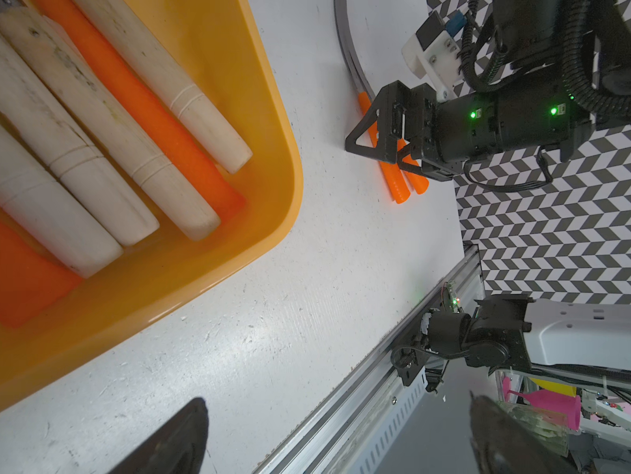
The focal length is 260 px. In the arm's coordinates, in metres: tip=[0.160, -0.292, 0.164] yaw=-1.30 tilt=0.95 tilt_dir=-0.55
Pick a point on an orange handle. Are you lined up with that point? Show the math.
Orange handle: pixel (136, 97)
Going straight down, the gripper lands at: (180, 340)
Gap right in the image ≈ -0.043 m
Gap up in the image ≈ 0.141 m
Image right, in the arm's axes = (cos(yaw), sin(yaw)) = (cos(-1.30), sin(-1.30)) = (0.267, -0.964)
Image up, in the arm's axes = (-sin(yaw), cos(yaw)) = (0.964, 0.267)
Move = gap right × image right + gap up × image up = -0.043 × (0.267, -0.964) + 0.141 × (0.964, 0.267) = (0.124, 0.079) m
Target = tip + move = (0.160, -0.292) + (0.124, 0.079) = (0.284, -0.213) m
Distance to move = √(0.124² + 0.079²) = 0.147 m
Lined up (within 0.02 m)? 0.147 ≥ 0.02, so no
